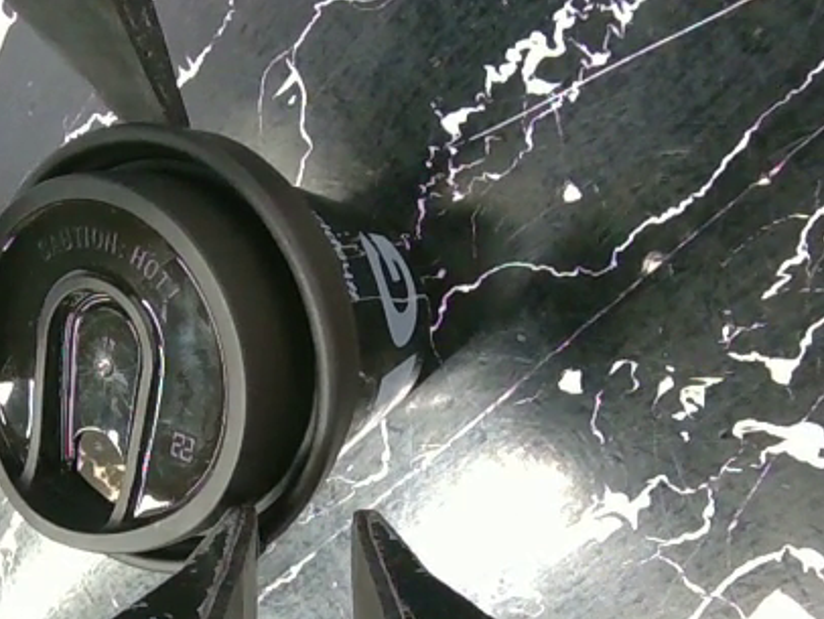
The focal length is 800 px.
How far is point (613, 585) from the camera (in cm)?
21.8
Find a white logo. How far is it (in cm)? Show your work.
Position in the image: (382, 256)
Opposite edges: (378, 236), (411, 336)
Apparent size = sqrt((411 - 378)^2 + (336 - 236)^2) = 105 px
Actual size: about 2.6 cm
Distance = focal length * actual size / apparent size = 800 * 2.6 / 105 = 19.8 cm
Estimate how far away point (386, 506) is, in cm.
24.5
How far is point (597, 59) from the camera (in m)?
0.194
